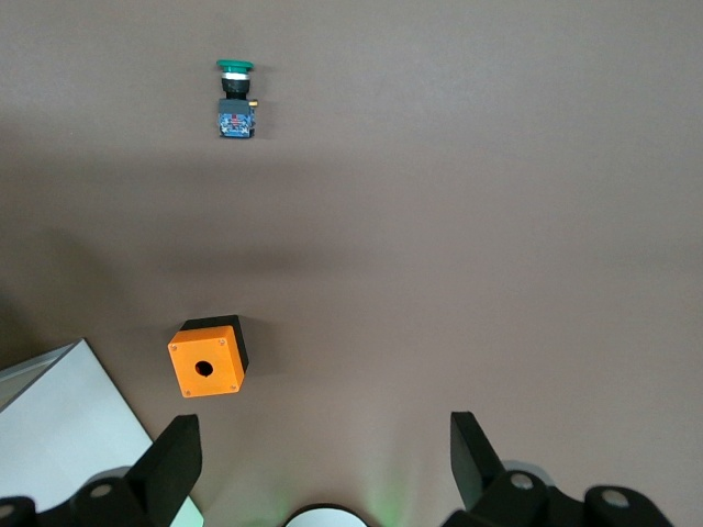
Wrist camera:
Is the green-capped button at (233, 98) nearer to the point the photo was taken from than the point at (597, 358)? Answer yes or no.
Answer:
Yes.
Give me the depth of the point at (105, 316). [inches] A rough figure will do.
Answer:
It's about 22 inches away.
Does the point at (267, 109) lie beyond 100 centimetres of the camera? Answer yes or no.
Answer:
No.
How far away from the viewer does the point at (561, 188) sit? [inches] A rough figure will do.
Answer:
Its depth is about 20 inches.
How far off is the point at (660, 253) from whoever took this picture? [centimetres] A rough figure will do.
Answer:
Estimated at 55 centimetres.
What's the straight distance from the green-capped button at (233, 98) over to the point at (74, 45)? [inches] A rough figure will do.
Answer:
Roughly 7 inches.
